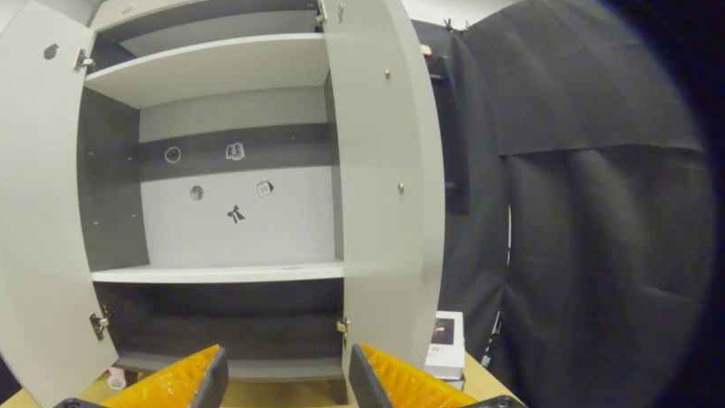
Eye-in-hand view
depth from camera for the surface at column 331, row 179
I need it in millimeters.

652

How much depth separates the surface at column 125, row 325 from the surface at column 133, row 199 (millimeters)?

101

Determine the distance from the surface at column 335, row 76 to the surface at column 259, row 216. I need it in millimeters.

393

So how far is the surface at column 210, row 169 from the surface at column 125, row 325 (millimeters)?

458

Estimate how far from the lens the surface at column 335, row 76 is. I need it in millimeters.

397

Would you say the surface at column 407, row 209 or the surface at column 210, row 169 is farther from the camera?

surface at column 210, row 169

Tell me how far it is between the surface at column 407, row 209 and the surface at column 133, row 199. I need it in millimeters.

628

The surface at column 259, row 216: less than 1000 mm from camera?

yes

